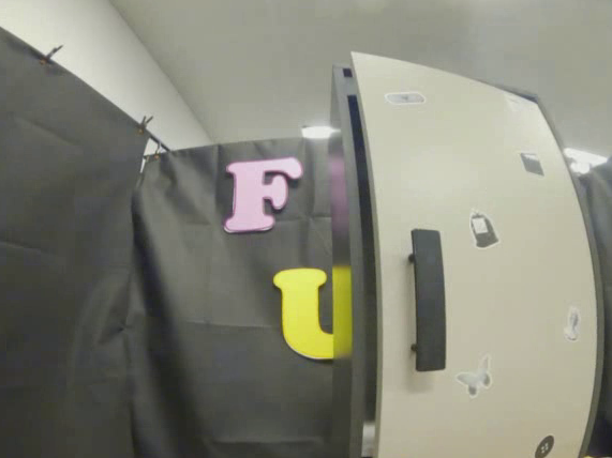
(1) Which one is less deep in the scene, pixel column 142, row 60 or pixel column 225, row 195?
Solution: Pixel column 225, row 195.
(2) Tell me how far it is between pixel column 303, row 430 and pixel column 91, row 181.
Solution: 45.8in.
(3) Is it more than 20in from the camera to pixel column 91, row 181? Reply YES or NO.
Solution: YES.
